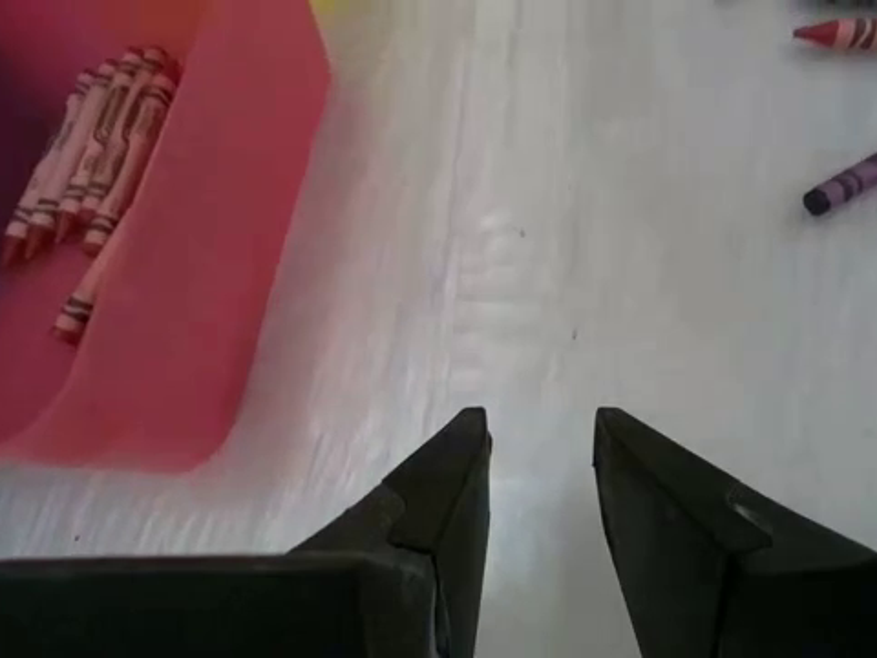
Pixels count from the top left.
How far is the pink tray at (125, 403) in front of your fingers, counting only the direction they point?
1.0in
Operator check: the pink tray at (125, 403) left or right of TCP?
left
